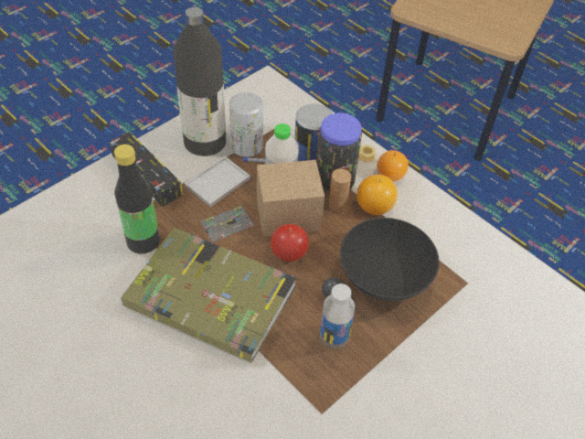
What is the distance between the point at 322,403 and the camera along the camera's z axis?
1.111m

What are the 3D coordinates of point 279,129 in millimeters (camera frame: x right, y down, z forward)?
(-24, -164, 1287)

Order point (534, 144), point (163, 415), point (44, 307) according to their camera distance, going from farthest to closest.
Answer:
point (534, 144) > point (44, 307) > point (163, 415)

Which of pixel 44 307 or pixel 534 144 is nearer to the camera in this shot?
pixel 44 307

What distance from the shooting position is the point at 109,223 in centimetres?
132.6

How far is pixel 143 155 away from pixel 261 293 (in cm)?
38.6

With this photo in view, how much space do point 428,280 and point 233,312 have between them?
341 millimetres

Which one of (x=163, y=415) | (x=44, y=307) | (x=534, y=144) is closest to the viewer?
(x=163, y=415)

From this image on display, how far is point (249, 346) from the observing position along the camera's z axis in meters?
1.143

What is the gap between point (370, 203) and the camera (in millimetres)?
1315

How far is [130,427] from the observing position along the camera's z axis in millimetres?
1079

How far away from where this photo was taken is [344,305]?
1.090m

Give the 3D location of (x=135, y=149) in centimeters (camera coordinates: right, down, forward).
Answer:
(-30.6, -13.7, 139.1)

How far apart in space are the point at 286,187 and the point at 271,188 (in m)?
0.028

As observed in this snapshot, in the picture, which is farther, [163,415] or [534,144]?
[534,144]

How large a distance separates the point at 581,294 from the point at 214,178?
0.725 m

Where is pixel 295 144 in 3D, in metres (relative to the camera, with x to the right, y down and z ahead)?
(0.006, -0.139, 1.314)

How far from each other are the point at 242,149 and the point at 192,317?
0.399 m

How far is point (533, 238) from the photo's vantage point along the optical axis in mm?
2236

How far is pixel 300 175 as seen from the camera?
1.284 metres

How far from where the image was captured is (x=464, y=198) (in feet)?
7.660

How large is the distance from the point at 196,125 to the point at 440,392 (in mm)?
676
